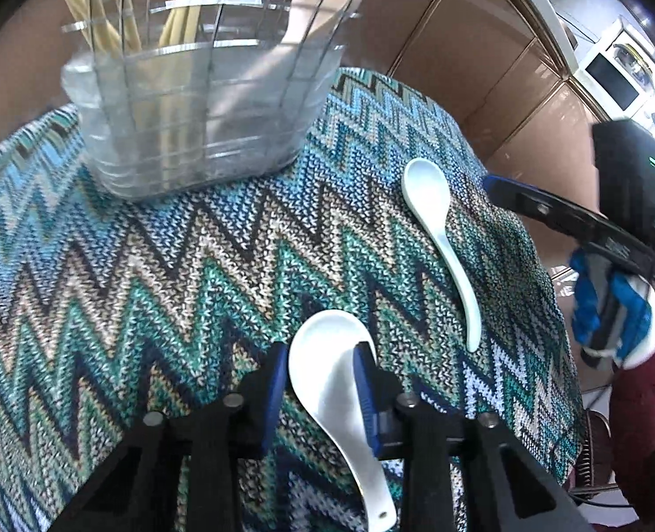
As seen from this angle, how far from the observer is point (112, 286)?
0.114 metres

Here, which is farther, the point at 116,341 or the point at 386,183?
the point at 386,183

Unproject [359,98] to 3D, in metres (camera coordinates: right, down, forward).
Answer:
(0.037, -0.189, 0.261)

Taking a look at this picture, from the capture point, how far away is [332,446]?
0.119 meters

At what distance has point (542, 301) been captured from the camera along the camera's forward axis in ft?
0.815

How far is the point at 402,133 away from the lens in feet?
0.834

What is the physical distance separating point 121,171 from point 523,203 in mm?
281

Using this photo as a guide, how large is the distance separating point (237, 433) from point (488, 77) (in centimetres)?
60.8

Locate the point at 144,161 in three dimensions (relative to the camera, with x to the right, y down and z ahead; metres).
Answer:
(-0.090, -0.053, 0.104)

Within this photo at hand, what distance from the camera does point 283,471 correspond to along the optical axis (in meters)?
0.106

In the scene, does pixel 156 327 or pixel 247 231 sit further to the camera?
pixel 247 231

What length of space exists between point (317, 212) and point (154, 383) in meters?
0.143

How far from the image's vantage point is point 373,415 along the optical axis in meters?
0.077

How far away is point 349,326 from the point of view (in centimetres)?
14.8

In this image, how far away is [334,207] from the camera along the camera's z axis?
18.6 cm

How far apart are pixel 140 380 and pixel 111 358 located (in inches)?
0.79

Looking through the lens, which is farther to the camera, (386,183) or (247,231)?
(386,183)

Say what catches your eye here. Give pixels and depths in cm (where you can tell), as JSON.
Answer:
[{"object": "white ceramic spoon", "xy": [338, 396], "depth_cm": 12.9}, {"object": "clear wire utensil holder", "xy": [202, 114]}, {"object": "zigzag cloth", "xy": [149, 290], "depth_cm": 12.2}]
